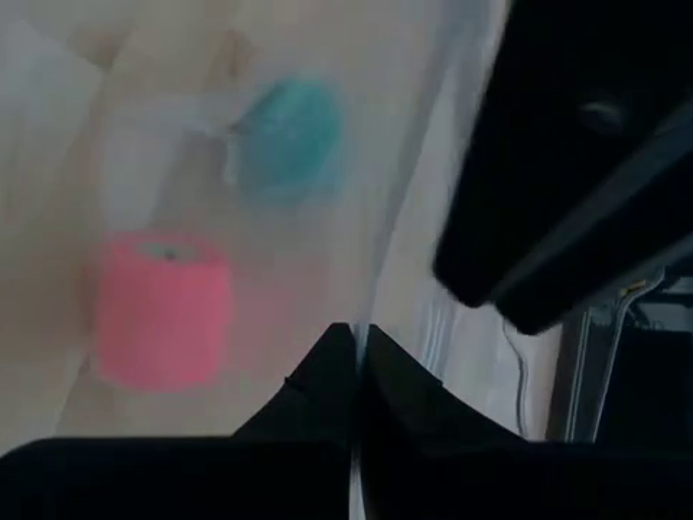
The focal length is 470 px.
Query: If this image loads line by line from the bottom up, which of the pink roll at pixel 163,315 or the small teal roll at pixel 289,129 appears on screen first?
Result: the pink roll
Query: If you swept your eyes up from the bottom edge of the picture, which of the pink roll at pixel 163,315 or the small teal roll at pixel 289,129 would you come to first?
Result: the pink roll
Query: Suppose the picture is reflected across a vertical line. Would the pink roll at pixel 163,315 then sit to the left or right of the small teal roll at pixel 289,129?
Result: right
Query: Shove the small teal roll at pixel 289,129 toward the pink roll at pixel 163,315: does it go right or left in this picture?
Result: left
